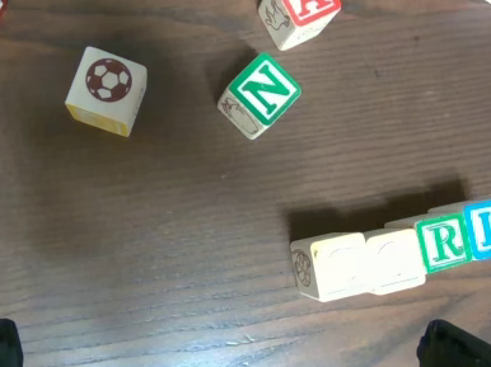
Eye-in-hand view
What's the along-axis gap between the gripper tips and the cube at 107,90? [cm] Approximately 12.5cm.
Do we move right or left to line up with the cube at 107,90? Left.
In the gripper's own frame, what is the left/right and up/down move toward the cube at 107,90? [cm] 5.1cm left, then 3.3cm up.
